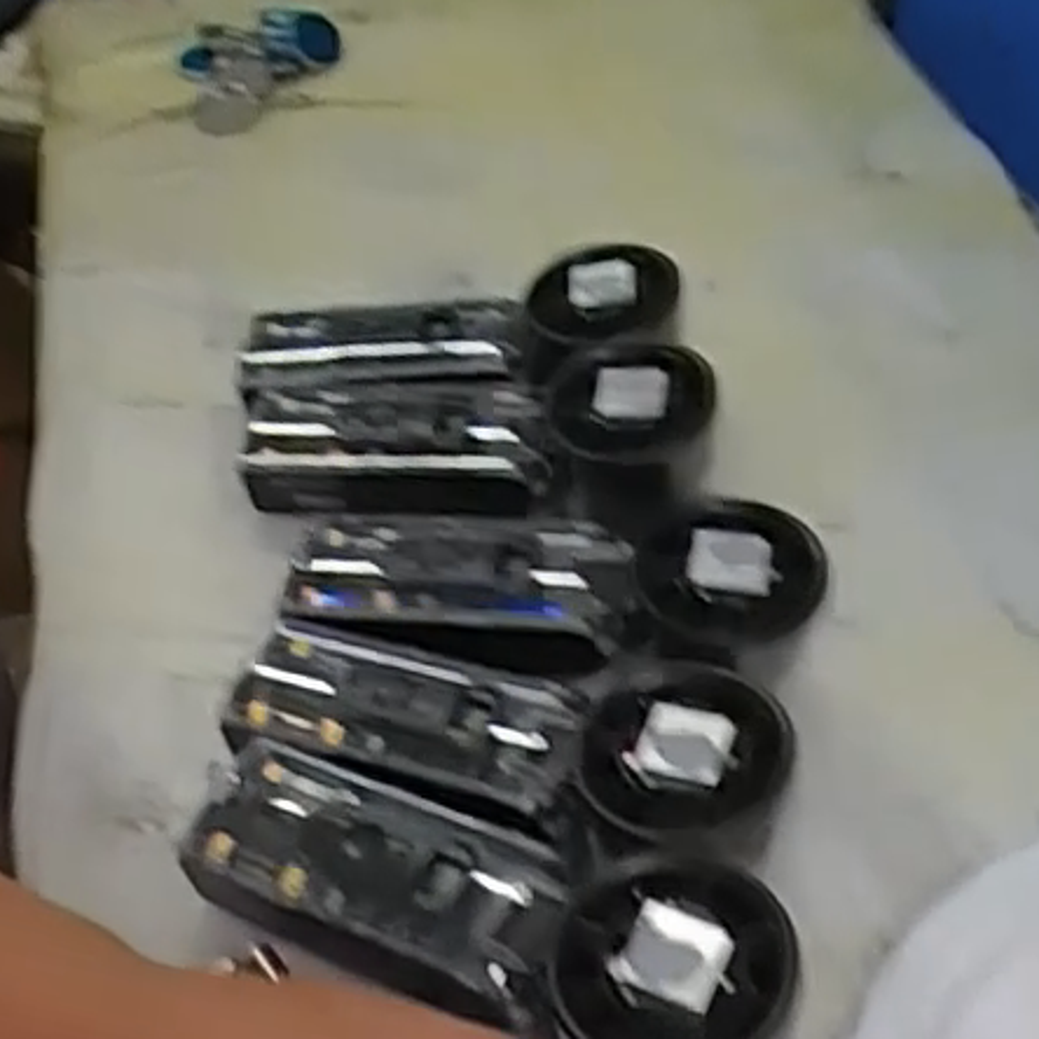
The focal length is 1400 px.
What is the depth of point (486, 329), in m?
0.513
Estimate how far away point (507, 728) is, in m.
0.390
